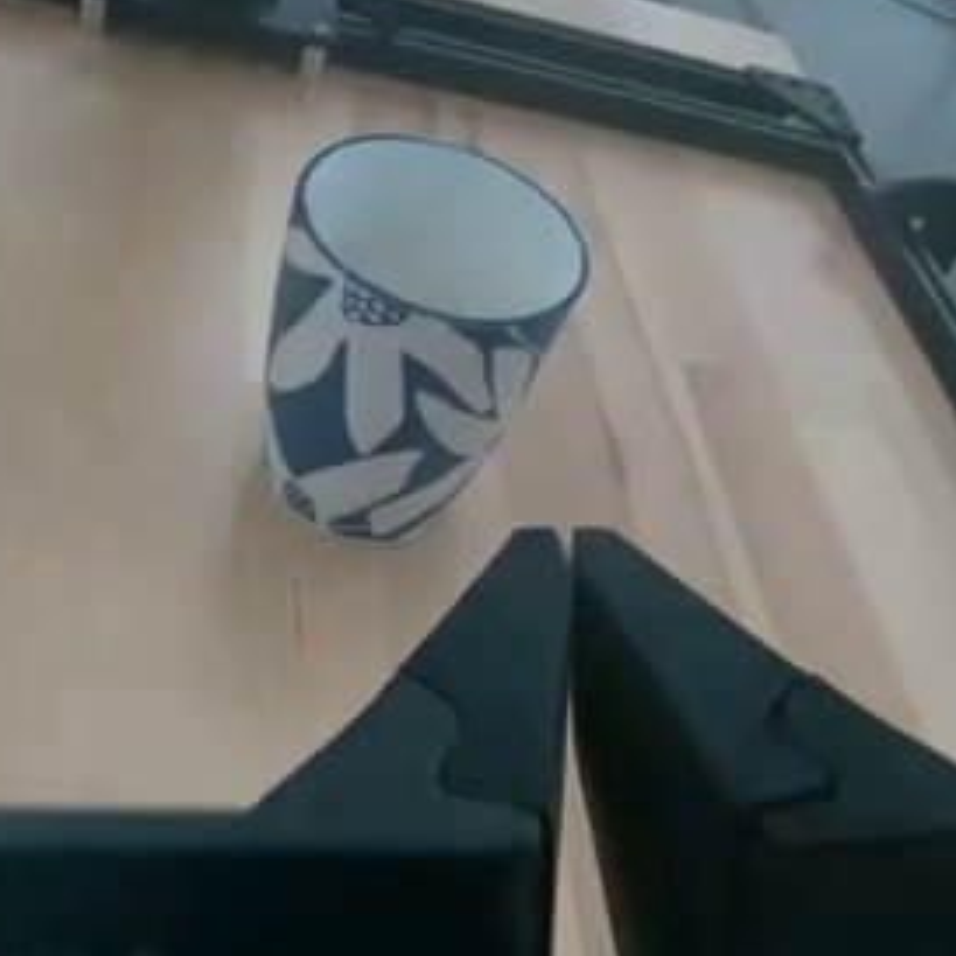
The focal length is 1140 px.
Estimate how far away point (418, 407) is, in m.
0.31
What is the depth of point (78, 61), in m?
0.52
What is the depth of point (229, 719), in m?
0.31
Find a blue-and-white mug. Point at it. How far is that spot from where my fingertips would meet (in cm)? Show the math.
Where the fingertips would meet: at (562, 616), depth ≈ 10.9 cm
Blue-and-white mug: at (435, 250), depth ≈ 34.8 cm
Ahead = object depth − fingertip depth = 34.8 − 10.9 = 23.9 cm
Right of the fingertips ≈ -1.6 cm
Down from the fingertips ≈ -7.2 cm
Straight-line distance = √(ahead² + right² + down²) = √(23.9² + (-1.6)² + (-7.2)²) = 25.0 cm
